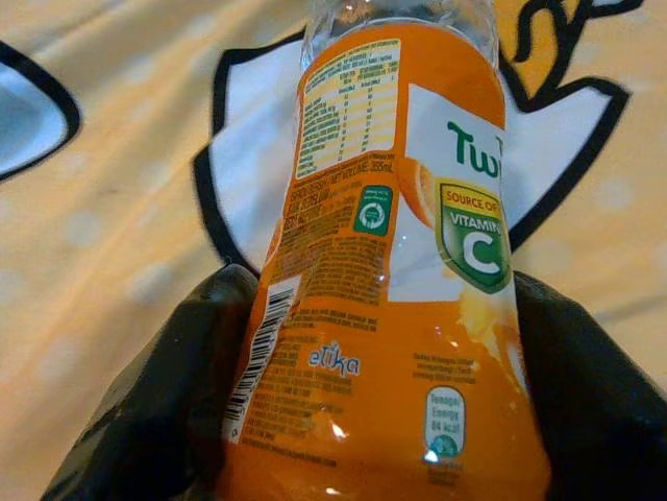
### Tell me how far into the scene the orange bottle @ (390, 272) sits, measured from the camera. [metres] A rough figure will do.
About 0.07 metres from the camera.

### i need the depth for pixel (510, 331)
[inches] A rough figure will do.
Roughly 3 inches from the viewpoint.

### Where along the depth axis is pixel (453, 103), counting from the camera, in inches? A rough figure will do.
I'd say 3 inches.

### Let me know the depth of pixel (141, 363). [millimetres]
Somewhere near 66 millimetres.

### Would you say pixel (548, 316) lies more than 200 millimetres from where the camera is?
Nope.

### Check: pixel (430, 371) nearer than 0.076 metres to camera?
Yep.

